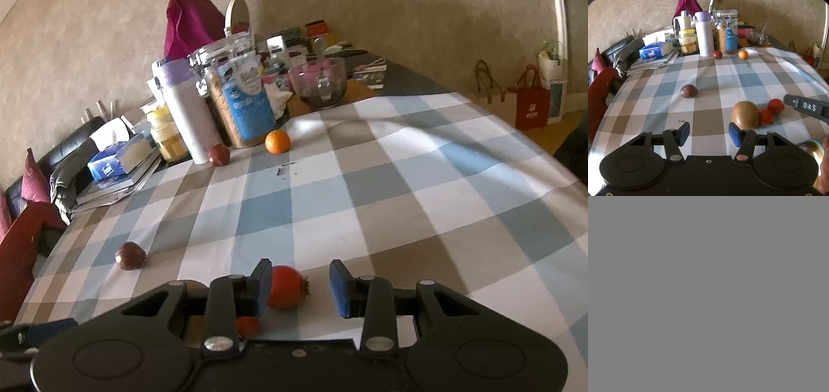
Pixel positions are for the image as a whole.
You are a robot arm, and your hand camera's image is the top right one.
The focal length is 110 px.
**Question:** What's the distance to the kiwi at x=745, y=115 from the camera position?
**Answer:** roughly 18.2 cm

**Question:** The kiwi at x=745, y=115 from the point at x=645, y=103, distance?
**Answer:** roughly 27.0 cm

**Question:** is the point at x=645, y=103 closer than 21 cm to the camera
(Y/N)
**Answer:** N

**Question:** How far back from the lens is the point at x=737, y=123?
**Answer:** roughly 18.8 cm

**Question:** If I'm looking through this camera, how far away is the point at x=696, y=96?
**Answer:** roughly 28.6 cm

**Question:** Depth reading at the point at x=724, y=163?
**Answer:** roughly 5.6 cm

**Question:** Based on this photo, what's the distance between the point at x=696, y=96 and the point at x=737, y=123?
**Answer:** roughly 13.8 cm

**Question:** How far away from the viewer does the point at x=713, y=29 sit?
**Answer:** roughly 38.9 cm

